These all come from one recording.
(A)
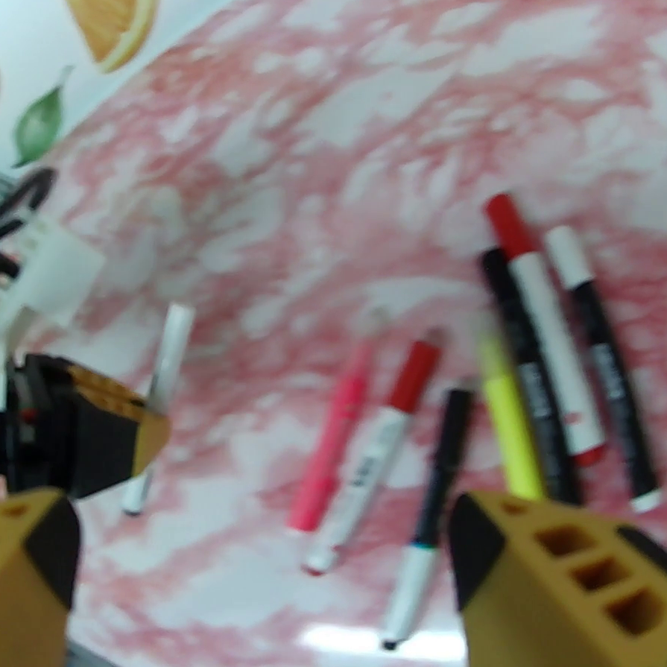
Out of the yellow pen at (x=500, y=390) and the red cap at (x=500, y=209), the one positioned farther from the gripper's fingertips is the red cap.
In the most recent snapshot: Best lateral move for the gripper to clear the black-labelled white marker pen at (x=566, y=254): left.
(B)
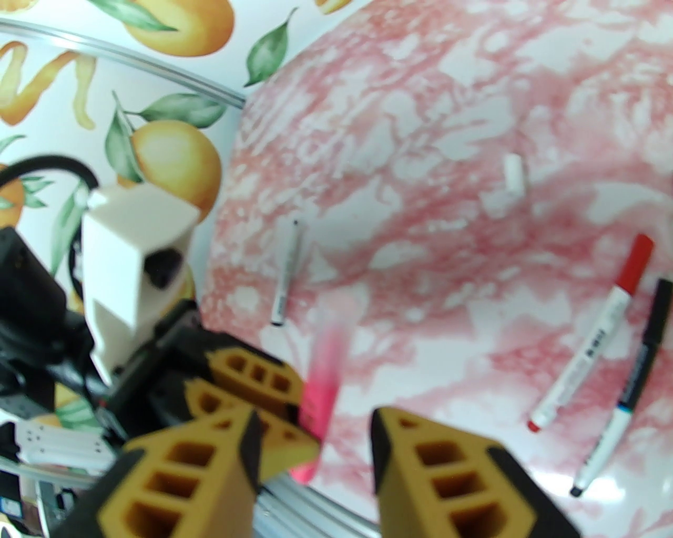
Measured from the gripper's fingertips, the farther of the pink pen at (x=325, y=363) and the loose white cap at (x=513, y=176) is the loose white cap.
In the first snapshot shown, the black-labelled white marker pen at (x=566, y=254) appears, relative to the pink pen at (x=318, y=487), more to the right.
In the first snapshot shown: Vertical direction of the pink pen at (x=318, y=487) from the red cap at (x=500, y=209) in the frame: down
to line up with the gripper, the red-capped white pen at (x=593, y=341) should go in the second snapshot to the left.
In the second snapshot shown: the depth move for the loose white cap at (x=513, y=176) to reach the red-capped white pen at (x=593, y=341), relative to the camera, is closer
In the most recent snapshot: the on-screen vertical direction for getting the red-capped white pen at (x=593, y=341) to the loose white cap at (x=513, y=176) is up
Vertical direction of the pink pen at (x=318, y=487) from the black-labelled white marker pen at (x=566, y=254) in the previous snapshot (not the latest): down
